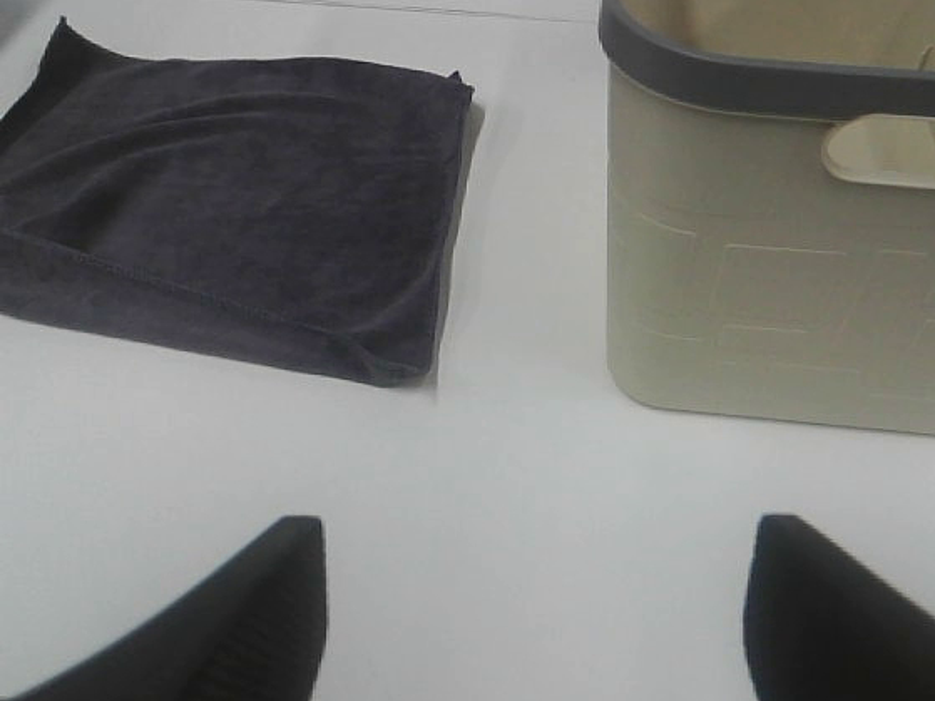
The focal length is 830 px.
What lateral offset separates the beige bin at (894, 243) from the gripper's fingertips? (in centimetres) Roughly 14.1 centimetres right for the beige bin at (894, 243).
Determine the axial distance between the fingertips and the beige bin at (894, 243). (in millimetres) I'd say 210 millimetres.
